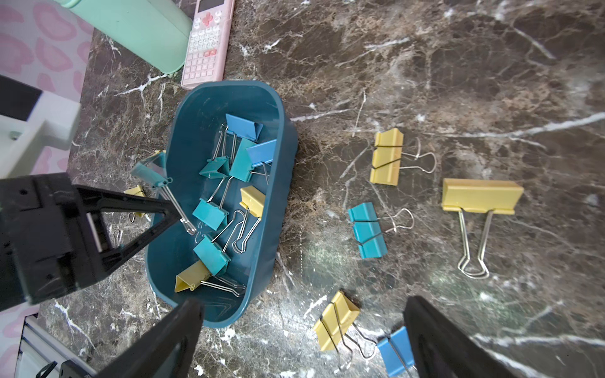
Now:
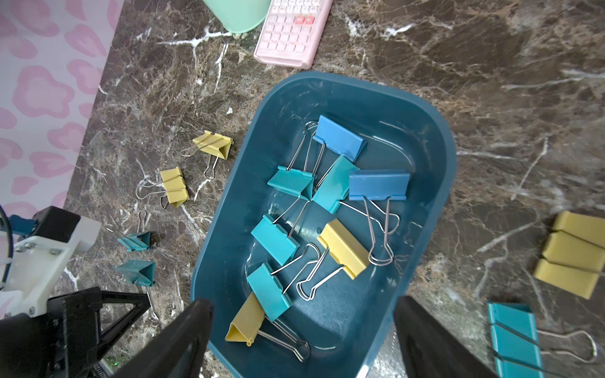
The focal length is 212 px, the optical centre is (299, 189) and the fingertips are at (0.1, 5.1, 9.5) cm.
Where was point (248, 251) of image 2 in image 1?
[195, 232]
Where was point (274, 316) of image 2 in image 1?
[216, 271]
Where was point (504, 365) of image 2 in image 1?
[364, 247]
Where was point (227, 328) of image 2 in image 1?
[174, 281]
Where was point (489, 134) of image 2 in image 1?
[333, 98]
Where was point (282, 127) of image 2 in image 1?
[201, 129]
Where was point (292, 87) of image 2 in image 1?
[196, 97]
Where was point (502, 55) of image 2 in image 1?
[332, 46]
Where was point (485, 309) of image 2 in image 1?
[351, 216]
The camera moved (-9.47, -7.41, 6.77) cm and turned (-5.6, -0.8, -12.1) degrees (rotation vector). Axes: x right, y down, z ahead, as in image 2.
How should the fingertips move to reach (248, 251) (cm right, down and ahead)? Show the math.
Same point in image 1: (195, 232)
Lens distortion: small
With the camera's turn undone = (195, 232) rotated by (5.6, 0.8, 12.1) degrees = (195, 189)
Parallax in y = 189 - 251 = -62 px
Pixels from centre = 189 - 189 = 0 px
Depth = (focal length × move down - pixels from centre × move ahead) / parallax = (212 × (-7.41) - 0 × 6.77) / (-62) = (-1570.92 - 0) / (-62) = -1570.92 / (-62) = 25.3 cm
Right of the camera ≈ -6.1 cm
Down from the camera ≈ 6.9 cm
Offset = (right, down, depth) - fingertips = (-6.1, 6.9, 25.3) - (0.1, 5.1, 9.5) = (-6.2, 1.8, 15.8) cm
Would the fingertips close on that exact spot? no
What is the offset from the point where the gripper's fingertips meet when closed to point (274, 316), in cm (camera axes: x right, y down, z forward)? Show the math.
Same point in image 1: (216, 271)
Lens distortion: small
With the camera's turn undone = (216, 271) rotated by (5.6, 0.8, 12.1) degrees = (209, 230)
Parallax in y = 230 - 316 = -86 px
Pixels from centre = 230 - 189 = 41 px
Depth = (focal length × move down - pixels from centre × move ahead) / parallax = (212 × (-7.41) - 41 × 6.77) / (-86) = (-1570.92 - 277.57) / (-86) = -1848.49 / (-86) = 21.5 cm
Right of the camera ≈ -2.6 cm
Down from the camera ≈ 12.0 cm
Offset = (right, down, depth) - fingertips = (-2.6, 12.0, 21.5) - (0.1, 5.1, 9.5) = (-2.7, 6.9, 12.0) cm
Would the fingertips close on that exact spot? no
